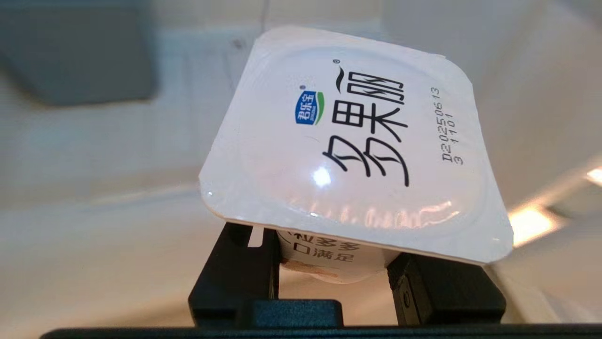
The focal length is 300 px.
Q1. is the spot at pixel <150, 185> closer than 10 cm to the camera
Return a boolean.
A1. False

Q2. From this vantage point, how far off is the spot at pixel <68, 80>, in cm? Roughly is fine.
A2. 20 cm from the camera.

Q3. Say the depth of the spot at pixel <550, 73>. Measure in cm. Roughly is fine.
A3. 16 cm from the camera.

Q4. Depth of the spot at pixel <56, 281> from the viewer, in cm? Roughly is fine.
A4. I'd estimate 16 cm.

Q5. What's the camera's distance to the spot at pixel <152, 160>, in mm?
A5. The spot at pixel <152, 160> sits about 207 mm away.

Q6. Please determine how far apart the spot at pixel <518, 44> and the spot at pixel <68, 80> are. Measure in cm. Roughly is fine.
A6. That's roughly 28 cm.

